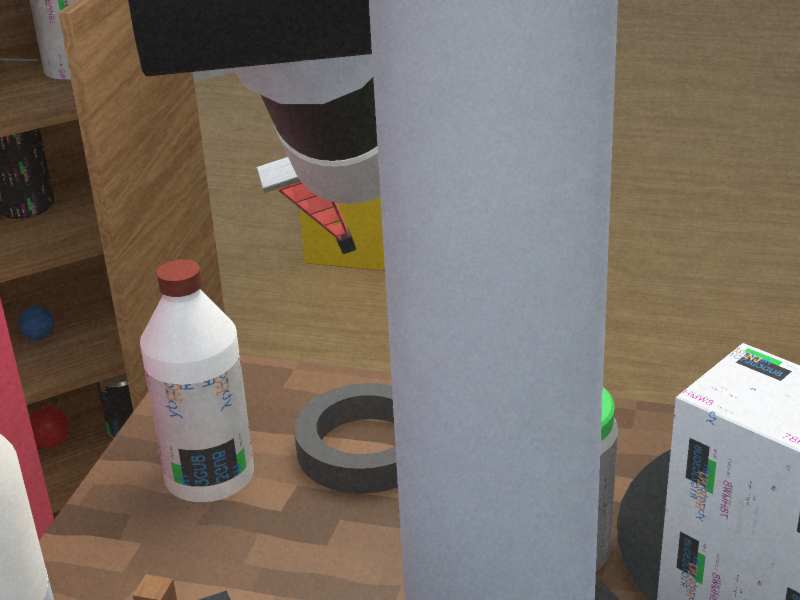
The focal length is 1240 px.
Q1. How much more distant than the point at x=680, y=403 is the point at x=140, y=271, in cm? A rough figure will do. Digits only.
A1. 93

Q2. Quick one: depth of the bottle at x=196, y=390, in cm? A rough figure will do. Digits only.
A2. 88

Q3. Estimate the camera's range to the point at x=330, y=58. Use cm. A rough figure will do. Digits only.
A3. 50

Q4. In this picture, how far from the camera is the point at x=43, y=438, in cm? A rough figure will do. Digits only.
A4. 189

Q5. When you look at this picture and think about how far things are from the camera, which would you say is nearer, the point at x=17, y=52 or the point at x=506, y=590?
A5. point at x=506, y=590

Q6. For this image, determine the depth of the point at x=455, y=383. Use cm. A rough figure will do. Digits only.
A6. 44

